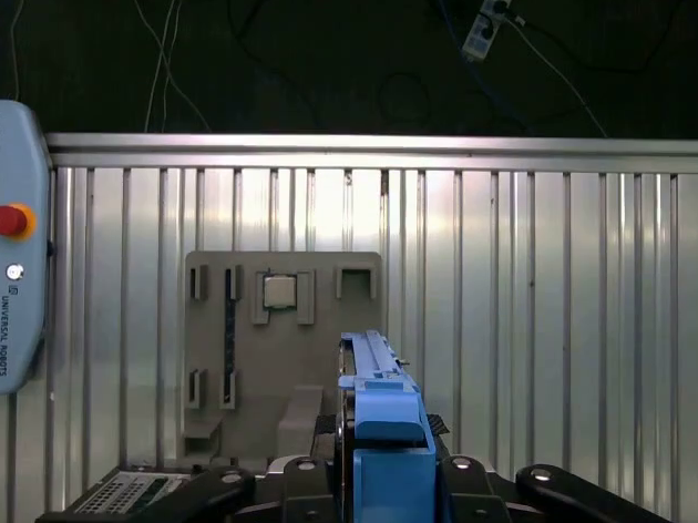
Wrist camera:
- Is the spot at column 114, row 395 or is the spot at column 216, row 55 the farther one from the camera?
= spot at column 216, row 55
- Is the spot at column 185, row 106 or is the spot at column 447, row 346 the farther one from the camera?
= spot at column 185, row 106
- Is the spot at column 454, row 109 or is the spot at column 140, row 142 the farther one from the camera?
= spot at column 454, row 109
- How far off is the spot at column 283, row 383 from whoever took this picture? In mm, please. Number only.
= 459
